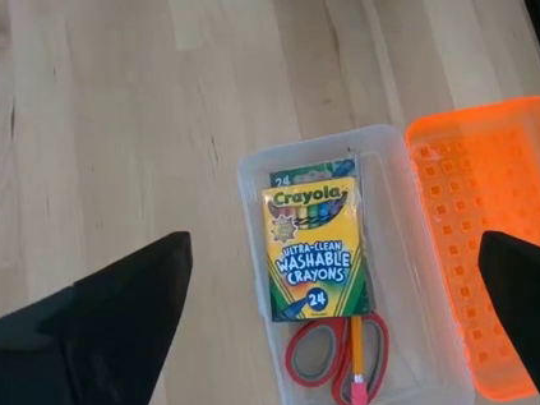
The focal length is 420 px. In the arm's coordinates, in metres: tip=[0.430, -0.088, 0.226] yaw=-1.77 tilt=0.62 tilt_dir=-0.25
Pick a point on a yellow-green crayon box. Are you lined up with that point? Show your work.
Yellow-green crayon box: pixel (317, 263)
Where the gripper would land, going straight down: (301, 275)
Gap right in the image ≈ 0.011 m
Gap up in the image ≈ 0.008 m
Image right, in the arm's axes = (cos(yaw), sin(yaw)) = (cos(-1.77), sin(-1.77)) = (-0.198, -0.980)
Image up, in the arm's axes = (-sin(yaw), cos(yaw)) = (0.980, -0.198)
Move = gap right · image right + gap up · image up = 0.011 · (-0.198, -0.980) + 0.008 · (0.980, -0.198) = (0.006, -0.012) m
Goal = tip + move = (0.430, -0.088) + (0.006, -0.012) = (0.436, -0.100) m
Distance to move = √(0.006² + (-0.012)²) = 0.013 m
Lined up (within 0.02 m)? 0.013 < 0.02, so yes
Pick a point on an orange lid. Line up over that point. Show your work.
Orange lid: pixel (504, 180)
Where the gripper would land, going straight down: (301, 275)
Gap right in the image ≈ 0.177 m
Gap up in the image ≈ 0.081 m
Image right, in the arm's axes = (cos(yaw), sin(yaw)) = (cos(-1.77), sin(-1.77)) = (-0.198, -0.980)
Image up, in the arm's axes = (-sin(yaw), cos(yaw)) = (0.980, -0.198)
Move = gap right · image right + gap up · image up = 0.177 · (-0.198, -0.980) + 0.081 · (0.980, -0.198) = (0.044, -0.189) m
Goal = tip + move = (0.430, -0.088) + (0.044, -0.189) = (0.474, -0.277) m
Distance to move = √(0.044² + (-0.189)²) = 0.194 m
Lined up before moving (within 0.02 m)? 0.194 ≥ 0.02, so no
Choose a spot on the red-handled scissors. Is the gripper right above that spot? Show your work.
Red-handled scissors: pixel (331, 327)
Where the gripper would land, going straight down: (301, 275)
Gap right in the image ≈ 0.024 m
Gap up in the image ≈ -0.038 m
Image right, in the arm's axes = (cos(yaw), sin(yaw)) = (cos(-1.77), sin(-1.77)) = (-0.198, -0.980)
Image up, in the arm's axes = (-sin(yaw), cos(yaw)) = (0.980, -0.198)
Move = gap right · image right + gap up · image up = 0.024 · (-0.198, -0.980) + (-0.038) · (0.980, -0.198) = (-0.042, -0.016) m
Goal = tip + move = (0.430, -0.088) + (-0.042, -0.016) = (0.388, -0.104) m
Distance to move = √((-0.042)² + (-0.016)²) = 0.045 m
Lined up (within 0.02 m)? 0.045 ≥ 0.02, so no
